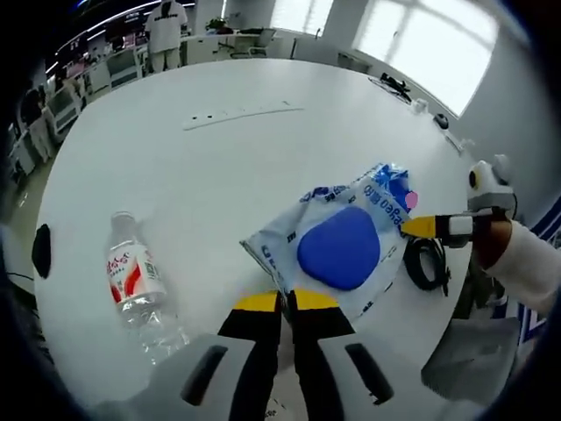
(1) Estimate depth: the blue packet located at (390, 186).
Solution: approximately 296 millimeters
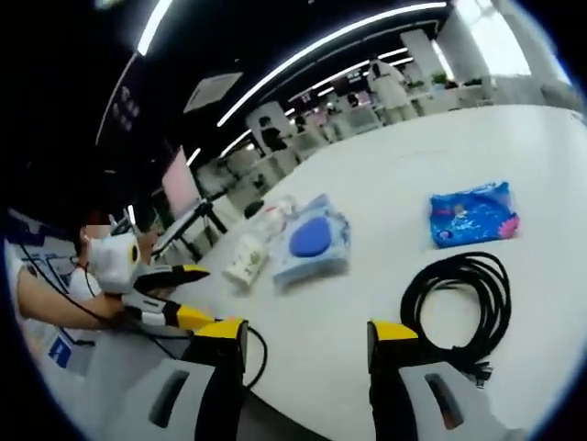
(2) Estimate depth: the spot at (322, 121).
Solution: approximately 3203 millimeters
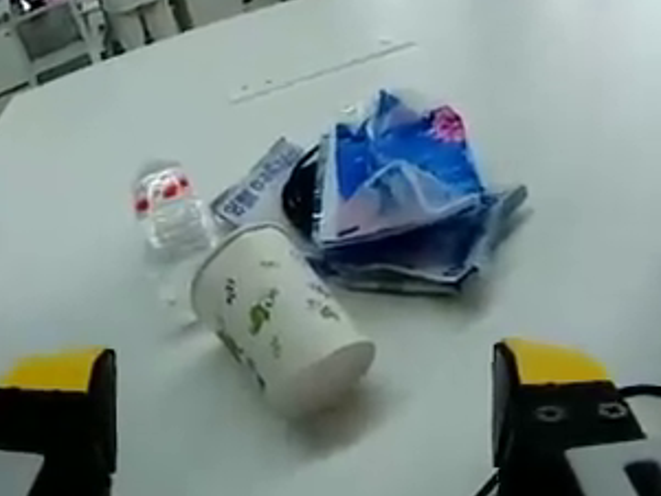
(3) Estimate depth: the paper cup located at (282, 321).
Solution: approximately 206 millimeters
